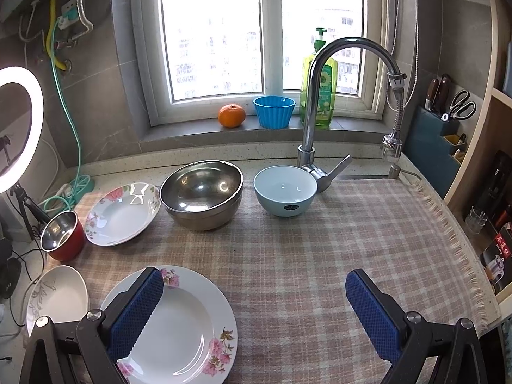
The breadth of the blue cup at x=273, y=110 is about 95 mm.
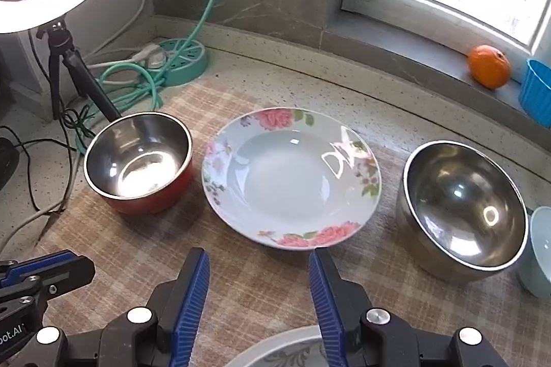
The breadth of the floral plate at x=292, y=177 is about 179 mm.
